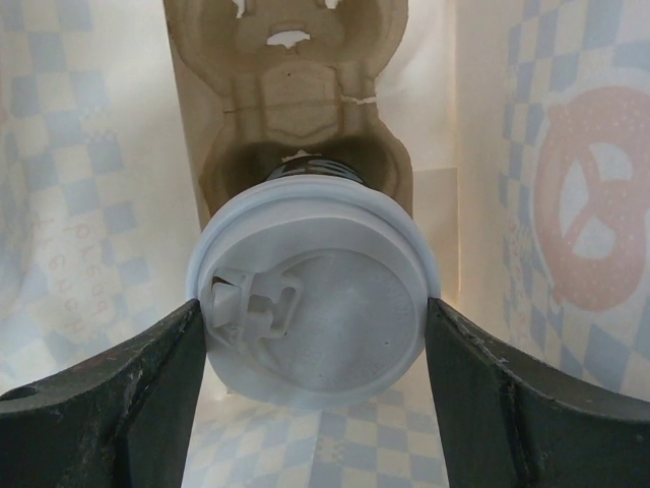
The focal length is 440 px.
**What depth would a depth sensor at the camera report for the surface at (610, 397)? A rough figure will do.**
~7 centimetres.

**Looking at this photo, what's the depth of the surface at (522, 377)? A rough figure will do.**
~8 centimetres.

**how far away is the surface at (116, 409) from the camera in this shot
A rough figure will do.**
~8 centimetres.

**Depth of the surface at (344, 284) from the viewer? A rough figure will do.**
~14 centimetres.

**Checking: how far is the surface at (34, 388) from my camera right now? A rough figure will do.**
~8 centimetres.

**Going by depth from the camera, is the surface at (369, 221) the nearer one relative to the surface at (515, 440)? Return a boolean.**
False

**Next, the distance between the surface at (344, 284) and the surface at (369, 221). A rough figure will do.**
~2 centimetres.

